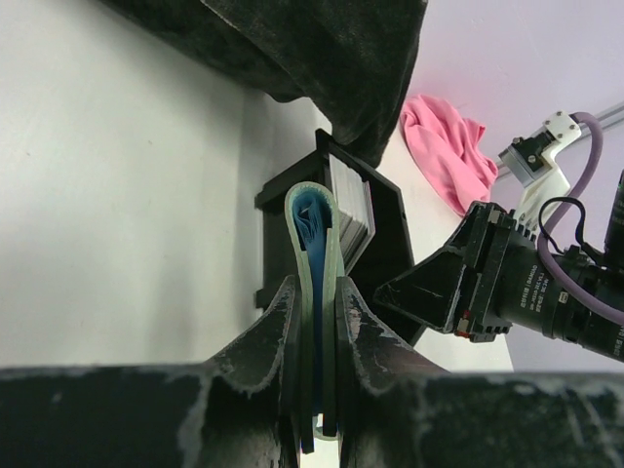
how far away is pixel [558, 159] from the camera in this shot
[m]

0.861 meters

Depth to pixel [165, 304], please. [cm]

25.9 centimeters

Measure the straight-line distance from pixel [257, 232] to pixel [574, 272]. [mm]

232 millimeters

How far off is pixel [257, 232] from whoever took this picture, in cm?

34.9 centimeters

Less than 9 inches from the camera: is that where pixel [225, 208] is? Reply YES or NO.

NO

